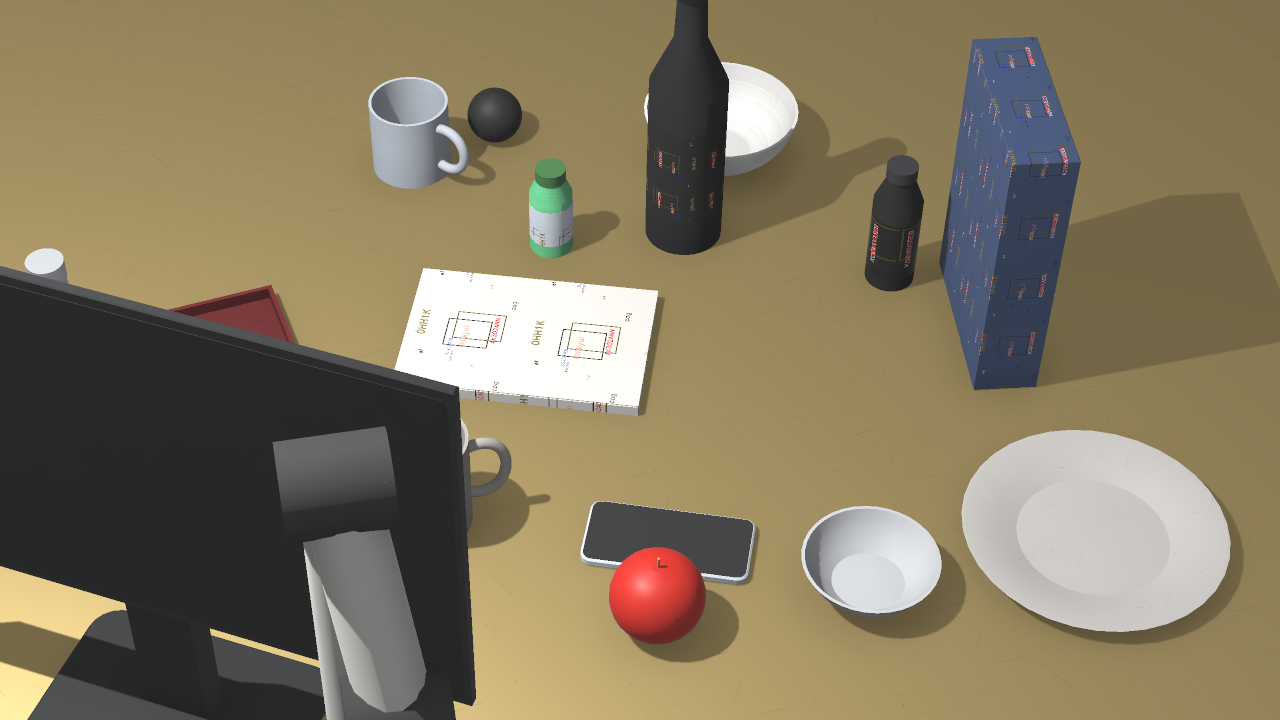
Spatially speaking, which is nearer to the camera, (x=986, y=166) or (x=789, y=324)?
(x=986, y=166)

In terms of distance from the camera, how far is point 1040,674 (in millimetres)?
1873

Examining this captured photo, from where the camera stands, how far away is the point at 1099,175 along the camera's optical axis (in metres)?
2.333

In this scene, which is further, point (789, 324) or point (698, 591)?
point (789, 324)

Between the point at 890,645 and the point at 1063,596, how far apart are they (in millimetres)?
158

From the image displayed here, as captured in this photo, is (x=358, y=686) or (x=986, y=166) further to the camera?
(x=986, y=166)

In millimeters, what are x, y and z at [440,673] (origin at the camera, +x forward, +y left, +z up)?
(1409, 125, -196)

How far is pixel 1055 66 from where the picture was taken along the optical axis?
2.463m

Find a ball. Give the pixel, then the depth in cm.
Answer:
[494, 114], 231.3 cm

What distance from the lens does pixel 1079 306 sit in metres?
2.191

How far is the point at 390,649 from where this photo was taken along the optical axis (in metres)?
1.374

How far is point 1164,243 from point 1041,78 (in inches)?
13.27

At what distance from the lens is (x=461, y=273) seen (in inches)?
86.29

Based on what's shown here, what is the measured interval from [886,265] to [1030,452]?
255 mm

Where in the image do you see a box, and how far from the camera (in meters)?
[1007, 211], 1.952 meters

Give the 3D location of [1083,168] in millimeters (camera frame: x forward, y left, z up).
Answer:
(2340, -460, 199)

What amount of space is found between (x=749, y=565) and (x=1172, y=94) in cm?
82.7

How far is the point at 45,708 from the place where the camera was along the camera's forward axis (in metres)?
1.818

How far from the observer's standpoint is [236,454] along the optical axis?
154.5 centimetres
